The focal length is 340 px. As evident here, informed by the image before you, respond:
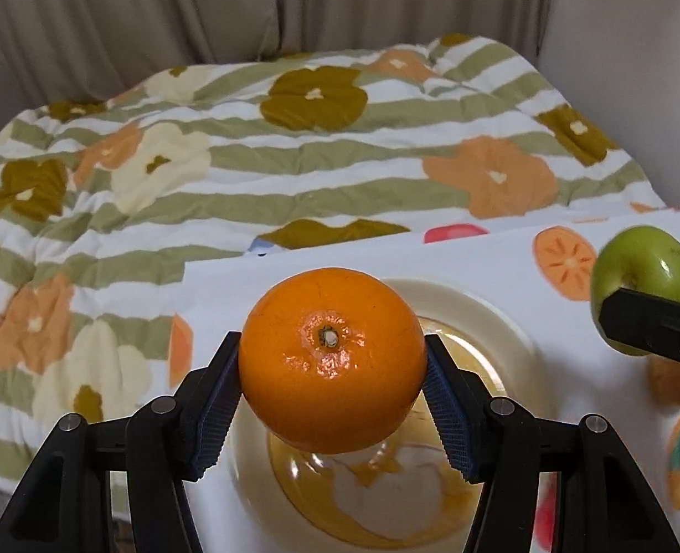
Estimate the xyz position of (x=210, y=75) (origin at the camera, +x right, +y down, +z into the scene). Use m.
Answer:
(-0.386, -0.594, 0.833)

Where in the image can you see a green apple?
(652, 259)

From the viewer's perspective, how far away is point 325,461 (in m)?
0.19

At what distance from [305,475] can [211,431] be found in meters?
0.14

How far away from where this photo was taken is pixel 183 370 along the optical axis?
0.23m

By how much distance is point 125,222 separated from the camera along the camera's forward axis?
1.919ft

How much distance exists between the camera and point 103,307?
1.586ft

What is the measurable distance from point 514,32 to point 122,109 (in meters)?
1.51

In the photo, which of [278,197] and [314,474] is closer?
[314,474]

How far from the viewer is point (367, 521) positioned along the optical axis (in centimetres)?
16.5

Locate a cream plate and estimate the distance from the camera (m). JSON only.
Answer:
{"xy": [497, 323], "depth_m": 0.211}

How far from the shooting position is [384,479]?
181 mm

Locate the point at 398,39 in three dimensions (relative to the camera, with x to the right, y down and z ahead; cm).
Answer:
(22.0, -85.9, 101.5)

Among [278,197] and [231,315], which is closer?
[231,315]

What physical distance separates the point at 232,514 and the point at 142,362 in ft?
1.15

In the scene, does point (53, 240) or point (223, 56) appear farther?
point (223, 56)

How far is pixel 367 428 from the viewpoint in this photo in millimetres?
90

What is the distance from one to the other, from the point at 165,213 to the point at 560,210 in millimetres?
761

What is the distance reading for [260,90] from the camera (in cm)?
79.3
